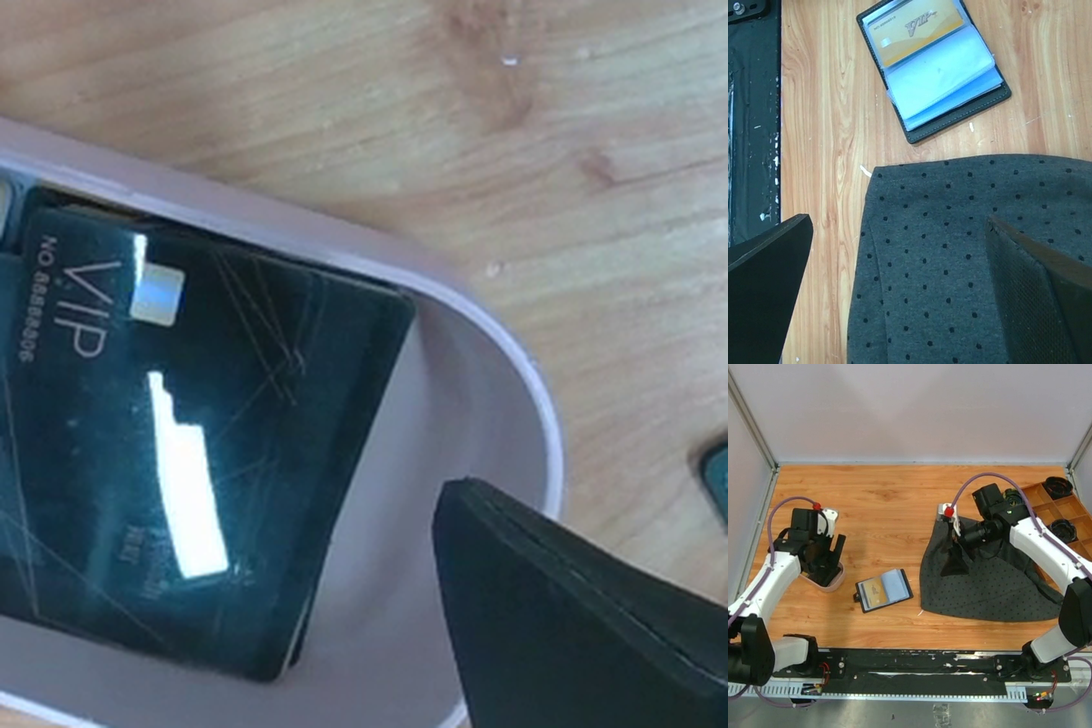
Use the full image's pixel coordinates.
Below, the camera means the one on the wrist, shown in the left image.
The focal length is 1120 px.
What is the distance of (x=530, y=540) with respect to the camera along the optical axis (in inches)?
4.79

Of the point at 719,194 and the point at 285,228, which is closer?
the point at 285,228

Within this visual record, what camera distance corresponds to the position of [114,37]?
21.0 centimetres

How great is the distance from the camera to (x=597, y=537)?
24.3 centimetres

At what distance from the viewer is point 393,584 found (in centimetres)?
24.4

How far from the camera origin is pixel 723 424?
23.7 cm

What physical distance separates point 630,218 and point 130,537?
0.377 feet

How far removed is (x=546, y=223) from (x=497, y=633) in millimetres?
113

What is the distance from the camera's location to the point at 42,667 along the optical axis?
0.694ft

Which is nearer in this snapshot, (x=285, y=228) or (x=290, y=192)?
(x=285, y=228)

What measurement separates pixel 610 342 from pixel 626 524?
3.9 centimetres

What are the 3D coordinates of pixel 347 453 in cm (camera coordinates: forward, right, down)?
(21.9, -0.4, 1.7)

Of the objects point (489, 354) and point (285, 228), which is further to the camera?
point (489, 354)

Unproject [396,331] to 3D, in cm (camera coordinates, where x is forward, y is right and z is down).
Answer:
(21.4, 0.5, -0.6)

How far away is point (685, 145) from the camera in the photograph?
0.221 meters

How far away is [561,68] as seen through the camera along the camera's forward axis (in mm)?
216

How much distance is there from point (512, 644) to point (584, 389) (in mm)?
116
